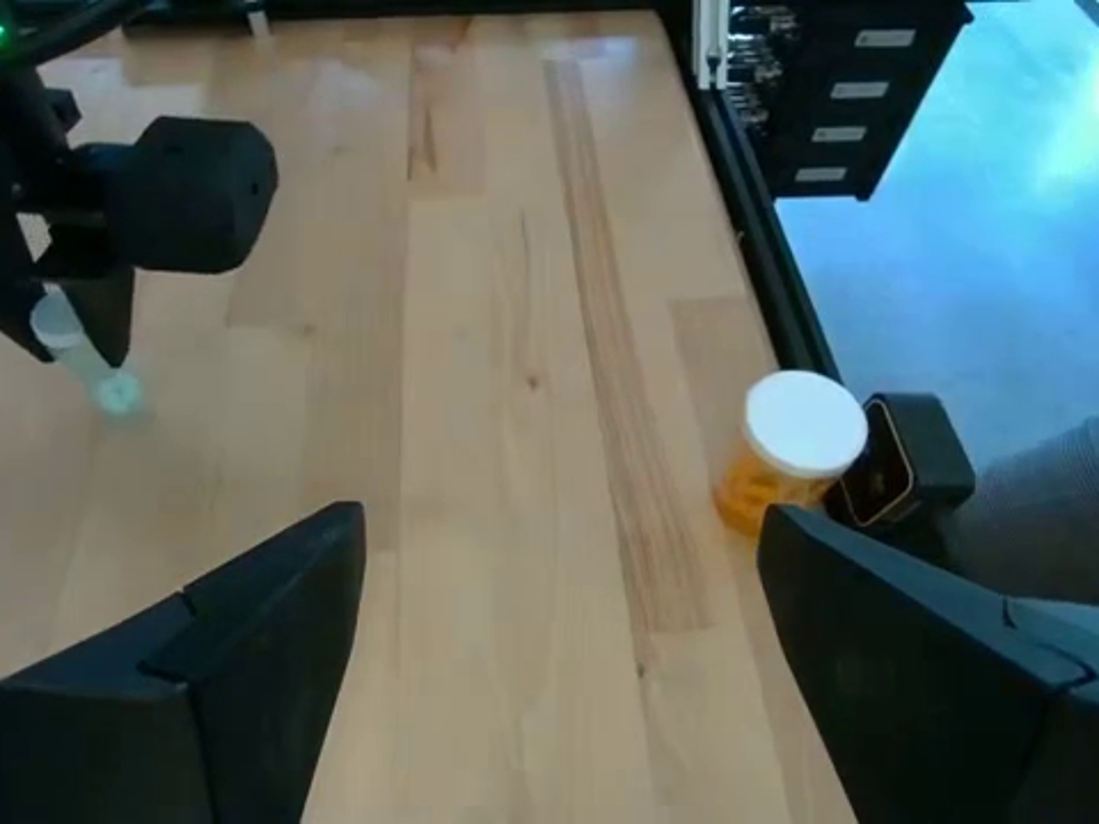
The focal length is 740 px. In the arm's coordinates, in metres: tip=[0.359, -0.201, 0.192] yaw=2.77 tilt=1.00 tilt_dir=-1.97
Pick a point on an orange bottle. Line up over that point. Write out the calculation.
Orange bottle: pixel (791, 461)
Spot straight below the gripper: (503, 804)
Offset right in the image ≈ 0.103 m
Offset up in the image ≈ 0.100 m
Image right, in the arm's axes = (cos(yaw), sin(yaw)) = (cos(2.77), sin(2.77)) = (-0.932, 0.363)
Image up, in the arm's axes = (-sin(yaw), cos(yaw)) = (-0.363, -0.932)
Move = offset right × image right + offset up × image up = 0.103 × (-0.932, 0.363) + 0.100 × (-0.363, -0.932) = (-0.132, -0.056) m
Target = tip + move = (0.359, -0.201) + (-0.132, -0.056) = (0.227, -0.257) m
Distance to move = √((-0.132)² + (-0.056)²) = 0.143 m
Lined up already (within 0.02 m)? 0.143 ≥ 0.02, so no
